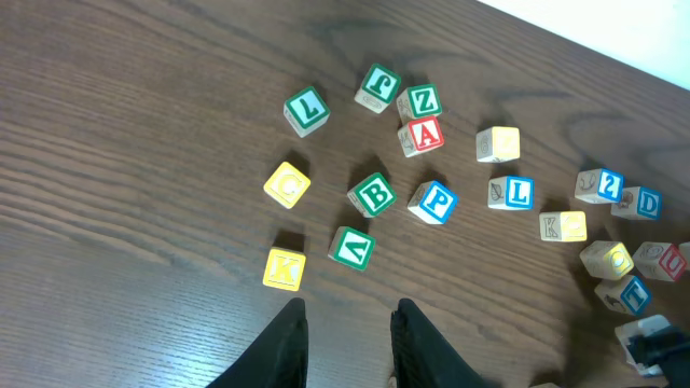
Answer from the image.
**Horizontally in the photo, is the path from the green-faced cube at (305, 109) to the red-faced cube at (421, 135) to the right or to the left?**
right

**In camera terms, the target is the green-faced cube at (305, 109): what left/right, up/down and forward/back move should the yellow cube at (286, 186) make to get there?**
right 0.6 inches / up 2.7 inches / forward 0.3 inches

**Is the red-faced cube at (421, 135) too wide for a 2.5 inches grip? Return a boolean.**
false

**Is the green-faced cube at (305, 109) small enough across to fit between gripper fingers set to 0.6 inches? Return a boolean.**
false

**Is the yellow cube at (286, 186) narrow enough to be grasped by fingers that can open only to 2 inches? Return a boolean.**
true

